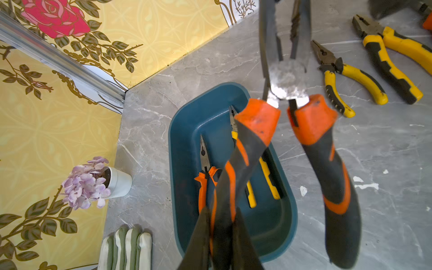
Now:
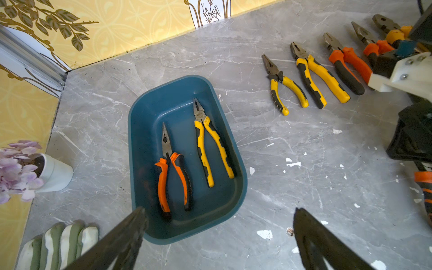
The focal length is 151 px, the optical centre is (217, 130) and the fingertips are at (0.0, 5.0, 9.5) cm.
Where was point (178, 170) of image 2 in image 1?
[217, 186]
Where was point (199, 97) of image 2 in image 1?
[235, 103]
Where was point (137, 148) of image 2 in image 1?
[177, 162]
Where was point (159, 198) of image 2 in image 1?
[200, 214]
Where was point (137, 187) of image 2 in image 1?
[178, 201]
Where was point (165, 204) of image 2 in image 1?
[205, 222]
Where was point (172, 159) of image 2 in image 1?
[210, 174]
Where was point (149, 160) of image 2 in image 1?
[189, 174]
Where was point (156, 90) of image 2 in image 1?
[192, 103]
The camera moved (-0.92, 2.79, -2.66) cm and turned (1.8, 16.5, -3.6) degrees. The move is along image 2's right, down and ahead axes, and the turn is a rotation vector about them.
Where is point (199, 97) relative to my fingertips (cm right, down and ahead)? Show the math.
Same point in image 1: (235, 103)
Lens distortion: small
Without the rotation = (235, 103) rotated by (-1.8, -16.5, 3.6) degrees = (193, 108)
Shift in y = 108 - 97 = 11 px
Pixels from centre = 108 - 130 = -22 px
Depth = (focal length * move down - pixels from centre * move ahead) / shift = (151 * 2.79 - (-22) * (-2.66)) / 11 = (421.29 - 58.52) / 11 = 362.77 / 11 = 33.0 cm
Right of the camera ~ -3.9 cm
Down from the camera ~ -6.8 cm
From the fingertips = (right, down, depth) - fingertips = (-3.9, -6.8, 33.0) - (0.0, 5.0, 9.5) = (-3.9, -11.8, 23.5) cm
Between the fingers? no
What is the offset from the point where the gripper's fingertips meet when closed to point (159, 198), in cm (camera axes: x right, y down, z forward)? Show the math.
Same point in image 1: (200, 214)
Lens distortion: small
Without the rotation = (200, 214) rotated by (-1.8, -16.5, 3.6) degrees = (146, 225)
Shift in y = 225 - 198 = 27 px
Pixels from centre = 225 - 130 = 95 px
Depth = (focal length * move down - pixels from centre * move ahead) / shift = (151 * 2.79 - 95 * (-2.66)) / 27 = (421.29 - (-252.7)) / 27 = 673.99 / 27 = 25.0 cm
Right of the camera ~ -9.6 cm
Down from the camera ~ 10.5 cm
From the fingertips = (right, down, depth) - fingertips = (-9.6, 10.5, 25.0) - (0.0, 5.0, 9.5) = (-9.6, 5.5, 15.5) cm
Between the fingers? no
